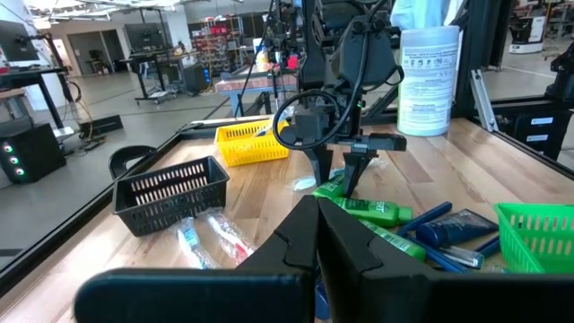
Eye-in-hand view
When the black tray at x=195, y=189 is dragged toward the photo's centre, which side of it trails, left or right?
left
If the image centre were the origin and the x-axis pointed left, would the black tray at x=195, y=189's x value be negative or positive?
positive
